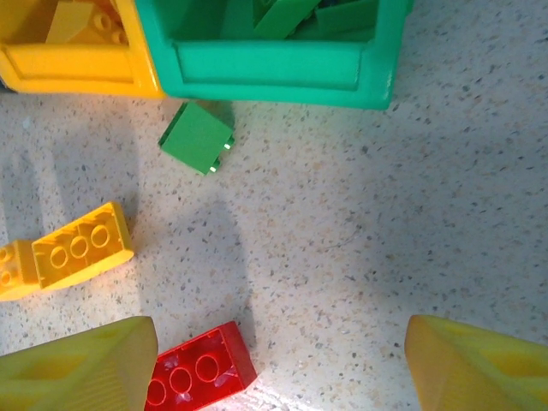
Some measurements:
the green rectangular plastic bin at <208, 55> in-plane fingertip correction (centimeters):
left: 3.5, then up: 6.7
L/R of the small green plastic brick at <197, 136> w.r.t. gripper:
left
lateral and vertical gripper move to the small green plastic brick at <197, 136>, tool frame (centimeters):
left: 4.5, then up: 2.6
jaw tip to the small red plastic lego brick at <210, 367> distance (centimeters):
9.2
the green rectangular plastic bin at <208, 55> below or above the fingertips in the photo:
above
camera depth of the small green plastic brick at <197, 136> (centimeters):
18.4
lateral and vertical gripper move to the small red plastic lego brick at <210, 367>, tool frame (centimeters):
left: 3.4, then down: 7.3
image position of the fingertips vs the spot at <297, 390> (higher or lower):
higher
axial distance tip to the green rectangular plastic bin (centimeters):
11.3
